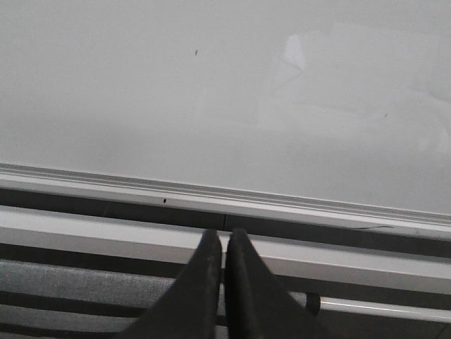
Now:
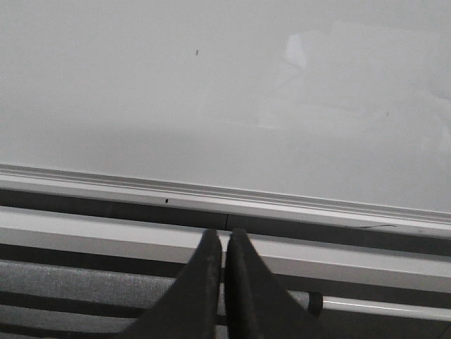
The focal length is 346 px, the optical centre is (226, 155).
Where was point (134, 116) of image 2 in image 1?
[133, 116]
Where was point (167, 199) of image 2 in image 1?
[165, 199]
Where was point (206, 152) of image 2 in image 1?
[205, 152]
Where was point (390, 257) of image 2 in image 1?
[387, 258]
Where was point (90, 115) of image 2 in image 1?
[89, 114]
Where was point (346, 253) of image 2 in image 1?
[343, 253]
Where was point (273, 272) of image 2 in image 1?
[272, 272]
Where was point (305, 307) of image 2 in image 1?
[303, 307]
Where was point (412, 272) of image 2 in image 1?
[409, 274]
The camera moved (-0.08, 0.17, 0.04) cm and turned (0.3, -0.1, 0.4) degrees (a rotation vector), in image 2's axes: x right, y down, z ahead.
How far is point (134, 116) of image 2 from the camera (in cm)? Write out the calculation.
In image 1: (133, 116)
Lens distortion: small
Without the rotation = (133, 116) rotated by (-0.3, 0.1, -0.4) degrees = (133, 118)
Shift in y = 118 - 116 = 2 px, too small to triangulate
Estimated depth ~ 25.9 cm
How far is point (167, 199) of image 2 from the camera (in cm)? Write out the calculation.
In image 1: (165, 199)
Lens distortion: small
Without the rotation = (165, 199) rotated by (-0.3, 0.1, -0.4) degrees = (166, 201)
Shift in y = 201 - 199 = 2 px, too small to triangulate
Estimated depth ~ 27.0 cm
